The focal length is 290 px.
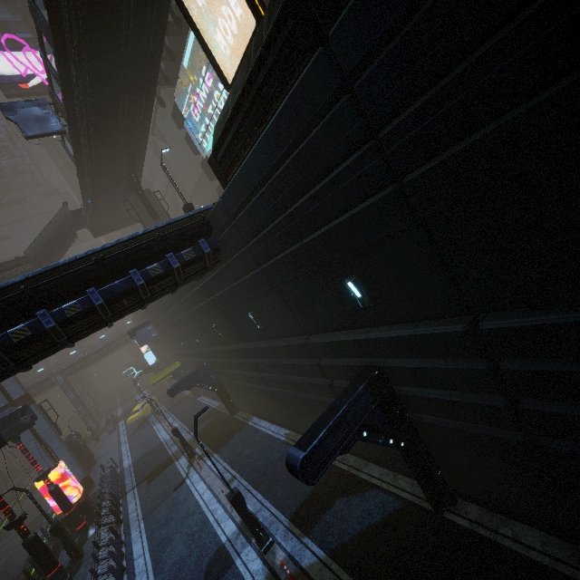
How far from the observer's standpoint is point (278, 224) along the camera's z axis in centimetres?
849

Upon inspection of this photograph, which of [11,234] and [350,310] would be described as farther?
[11,234]

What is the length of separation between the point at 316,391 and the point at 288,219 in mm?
7403

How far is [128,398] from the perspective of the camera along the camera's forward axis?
62.3 m

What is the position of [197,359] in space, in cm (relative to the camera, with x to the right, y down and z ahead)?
(-856, 639, 2673)

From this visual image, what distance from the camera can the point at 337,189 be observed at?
6441 millimetres

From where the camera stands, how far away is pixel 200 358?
24656 mm

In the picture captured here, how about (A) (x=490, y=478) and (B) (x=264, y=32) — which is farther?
(A) (x=490, y=478)

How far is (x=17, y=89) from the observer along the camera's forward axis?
39.4m

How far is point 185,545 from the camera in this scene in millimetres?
13258

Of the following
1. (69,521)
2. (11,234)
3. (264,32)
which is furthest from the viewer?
(11,234)

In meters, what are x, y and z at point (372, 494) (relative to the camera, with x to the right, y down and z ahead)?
(2.98, 7.42, 10.53)

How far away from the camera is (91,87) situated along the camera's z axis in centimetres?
1698

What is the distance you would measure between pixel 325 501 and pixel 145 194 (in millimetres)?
28094

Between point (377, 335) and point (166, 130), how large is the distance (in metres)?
46.3

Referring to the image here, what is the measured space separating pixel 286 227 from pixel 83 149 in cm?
2240

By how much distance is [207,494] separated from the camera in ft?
52.1

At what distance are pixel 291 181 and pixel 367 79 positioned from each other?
2843mm

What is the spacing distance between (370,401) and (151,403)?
34.9 m

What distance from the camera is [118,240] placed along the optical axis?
30.1 ft

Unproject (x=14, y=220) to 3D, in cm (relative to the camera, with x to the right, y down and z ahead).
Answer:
(-7516, -1895, 7925)

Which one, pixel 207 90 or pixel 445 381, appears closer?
pixel 445 381

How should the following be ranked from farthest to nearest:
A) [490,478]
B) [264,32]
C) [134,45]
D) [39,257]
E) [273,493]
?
[39,257] → [134,45] → [273,493] → [490,478] → [264,32]
